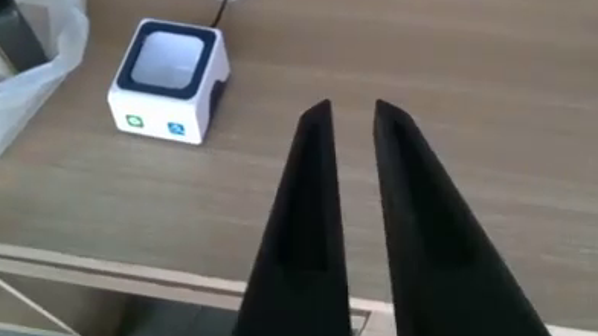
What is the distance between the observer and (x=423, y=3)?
2.137 ft

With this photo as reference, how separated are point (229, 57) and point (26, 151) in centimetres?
24.4

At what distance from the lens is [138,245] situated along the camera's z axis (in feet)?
1.53

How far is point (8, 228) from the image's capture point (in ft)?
1.56

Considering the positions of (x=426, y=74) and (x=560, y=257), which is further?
(x=426, y=74)

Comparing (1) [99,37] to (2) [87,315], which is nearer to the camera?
(1) [99,37]

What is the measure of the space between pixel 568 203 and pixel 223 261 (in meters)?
0.34

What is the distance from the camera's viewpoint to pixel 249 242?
0.47 metres

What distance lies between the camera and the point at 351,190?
19.63 inches

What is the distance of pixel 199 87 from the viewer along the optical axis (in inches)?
19.43

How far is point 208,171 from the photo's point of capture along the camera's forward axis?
1.676 ft

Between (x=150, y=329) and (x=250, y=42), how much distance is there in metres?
0.77

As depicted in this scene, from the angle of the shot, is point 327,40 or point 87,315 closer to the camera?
point 327,40

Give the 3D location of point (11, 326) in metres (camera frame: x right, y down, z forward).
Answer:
(-0.598, 0.328, 1.059)

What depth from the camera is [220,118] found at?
0.55 meters

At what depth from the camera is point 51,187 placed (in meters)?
0.50

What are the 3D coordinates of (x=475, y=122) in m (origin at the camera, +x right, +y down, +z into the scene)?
(0.197, -0.050, 0.545)

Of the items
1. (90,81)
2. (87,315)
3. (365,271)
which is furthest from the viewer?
(87,315)

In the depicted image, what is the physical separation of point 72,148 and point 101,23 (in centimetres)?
19.4

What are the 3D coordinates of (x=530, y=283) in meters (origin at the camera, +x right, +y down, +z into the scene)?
(0.210, 0.104, 0.448)

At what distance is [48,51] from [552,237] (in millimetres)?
579

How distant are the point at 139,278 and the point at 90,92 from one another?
217mm

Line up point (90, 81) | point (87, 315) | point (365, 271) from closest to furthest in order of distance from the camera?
point (365, 271), point (90, 81), point (87, 315)
